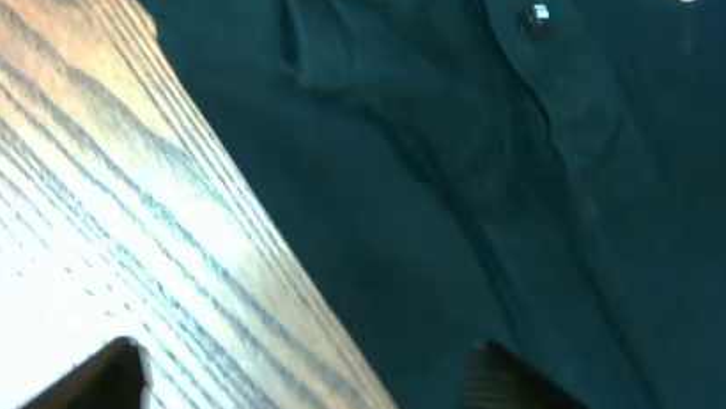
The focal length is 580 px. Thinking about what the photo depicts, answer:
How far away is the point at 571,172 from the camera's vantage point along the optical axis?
0.202 meters

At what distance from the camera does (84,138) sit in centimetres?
20.2

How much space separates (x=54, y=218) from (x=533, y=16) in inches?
7.33

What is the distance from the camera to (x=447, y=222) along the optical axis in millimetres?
204

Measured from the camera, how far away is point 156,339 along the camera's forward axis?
8.18 inches

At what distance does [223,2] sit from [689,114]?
159 millimetres

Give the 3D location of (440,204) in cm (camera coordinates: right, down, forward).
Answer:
(2.6, 0.0, 20.4)

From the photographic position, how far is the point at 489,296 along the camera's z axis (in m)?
0.206

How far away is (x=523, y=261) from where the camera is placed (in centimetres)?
20.5

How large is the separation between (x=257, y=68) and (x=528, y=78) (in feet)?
0.302

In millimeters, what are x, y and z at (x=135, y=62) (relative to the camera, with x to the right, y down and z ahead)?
(-84, -52, 200)

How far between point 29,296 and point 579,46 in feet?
0.711

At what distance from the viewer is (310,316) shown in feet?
0.679

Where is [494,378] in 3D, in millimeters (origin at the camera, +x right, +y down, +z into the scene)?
(18, 24, 85)

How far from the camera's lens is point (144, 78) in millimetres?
201

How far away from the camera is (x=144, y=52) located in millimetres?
200

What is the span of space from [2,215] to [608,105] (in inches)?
8.71

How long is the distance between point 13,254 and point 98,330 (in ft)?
0.143
